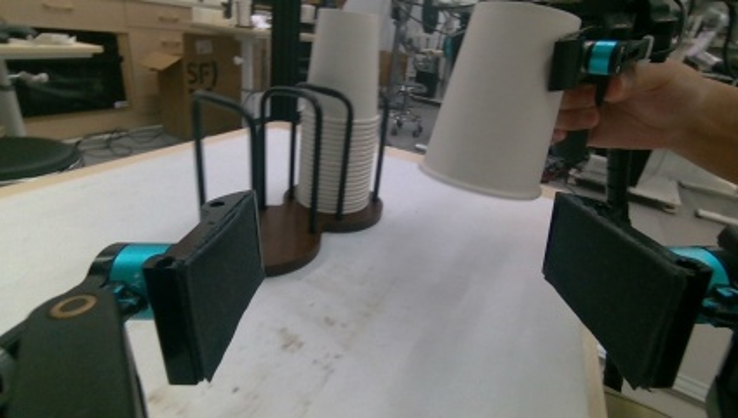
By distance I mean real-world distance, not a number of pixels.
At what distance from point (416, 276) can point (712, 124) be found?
0.24 m

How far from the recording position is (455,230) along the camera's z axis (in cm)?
40.4

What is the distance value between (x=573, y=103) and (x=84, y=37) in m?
2.94

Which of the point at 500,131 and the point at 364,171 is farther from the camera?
the point at 364,171

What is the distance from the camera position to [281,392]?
204mm

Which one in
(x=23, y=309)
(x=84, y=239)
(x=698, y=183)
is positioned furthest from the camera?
(x=698, y=183)

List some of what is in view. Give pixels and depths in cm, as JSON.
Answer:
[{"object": "cup", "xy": [498, 100], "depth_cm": 18.5}]

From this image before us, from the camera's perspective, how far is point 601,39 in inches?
7.20

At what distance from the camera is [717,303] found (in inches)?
2.64

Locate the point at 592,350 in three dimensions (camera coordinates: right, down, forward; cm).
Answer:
(15.6, 9.9, 26.2)

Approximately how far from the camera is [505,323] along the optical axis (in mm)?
278

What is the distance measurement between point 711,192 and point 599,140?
3.68m

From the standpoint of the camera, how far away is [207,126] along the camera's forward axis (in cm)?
260.2

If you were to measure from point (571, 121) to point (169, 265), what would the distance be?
26.9cm

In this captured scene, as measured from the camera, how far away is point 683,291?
0.204ft

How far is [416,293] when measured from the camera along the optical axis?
29.8cm

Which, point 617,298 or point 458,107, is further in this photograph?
point 458,107

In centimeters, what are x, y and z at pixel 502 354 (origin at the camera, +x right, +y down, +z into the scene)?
(8.8, 9.6, 25.0)
